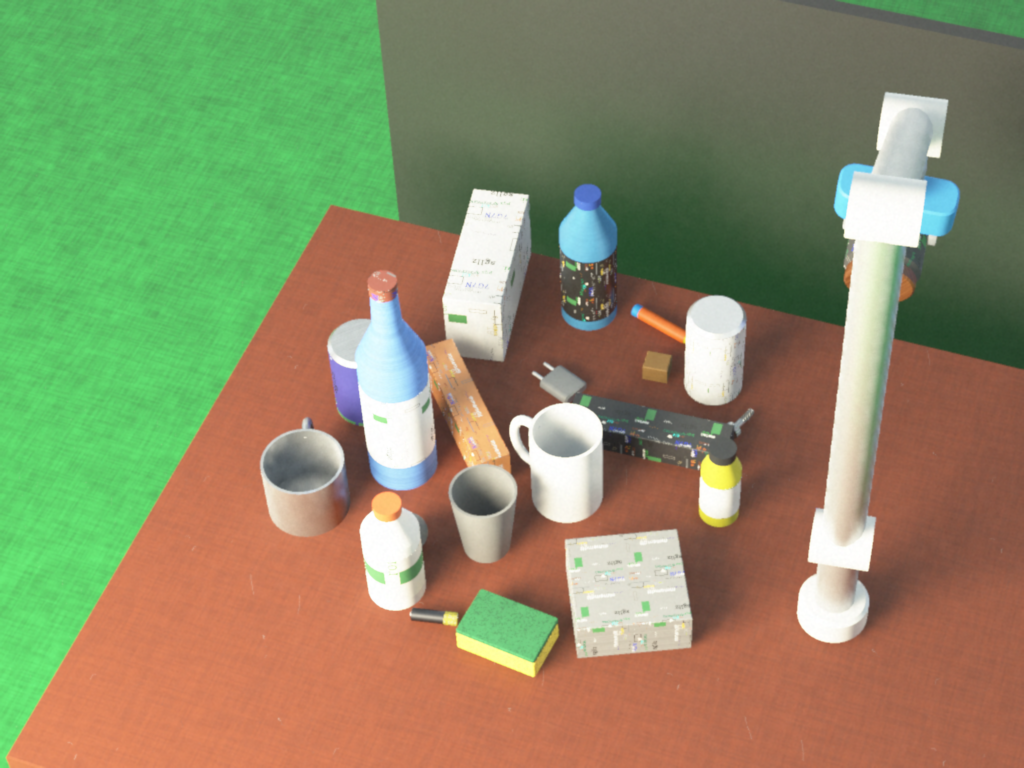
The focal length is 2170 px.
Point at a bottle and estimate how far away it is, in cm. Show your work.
Pixel: (588, 262)
Edge pixels: (560, 257), (616, 257)
Apparent size = 616 − 560 = 56 px
True size ≈ 6.4 cm
Depth = focal length × true size ÷ apparent size = 2170 × 6.4 ÷ 56 = 248.0 cm
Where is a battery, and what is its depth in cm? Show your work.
Pixel: (434, 616)
Edge pixels: (410, 613), (458, 619)
Apparent size = √((458 − 410)² + (619 − 613)²) = 48 px
True size ≈ 5.1 cm
Depth = focal length × true size ÷ apparent size = 2170 × 5.1 ÷ 48 = 230.6 cm
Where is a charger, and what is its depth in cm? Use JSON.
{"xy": [561, 383], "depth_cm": 250.4}
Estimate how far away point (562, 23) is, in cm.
265.4
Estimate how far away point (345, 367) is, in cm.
241.3
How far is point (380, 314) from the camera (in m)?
2.243
